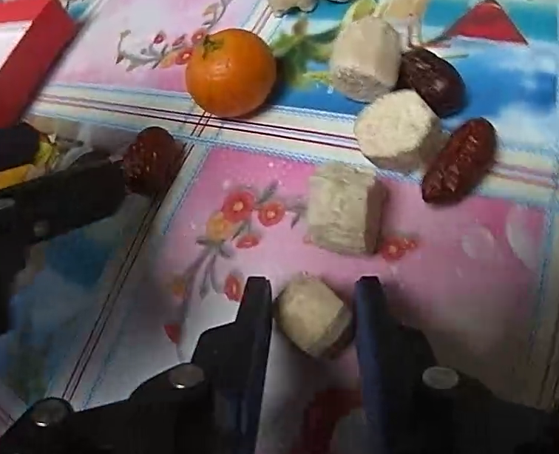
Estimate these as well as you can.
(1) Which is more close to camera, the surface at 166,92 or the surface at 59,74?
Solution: surface at 166,92
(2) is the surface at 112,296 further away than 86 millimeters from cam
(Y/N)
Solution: Y
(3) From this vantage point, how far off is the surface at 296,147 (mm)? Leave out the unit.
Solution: 164
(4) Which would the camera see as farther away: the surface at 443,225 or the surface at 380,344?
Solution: surface at 443,225
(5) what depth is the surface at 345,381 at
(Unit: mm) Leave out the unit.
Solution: 124
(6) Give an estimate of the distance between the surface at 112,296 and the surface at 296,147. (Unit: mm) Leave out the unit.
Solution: 88
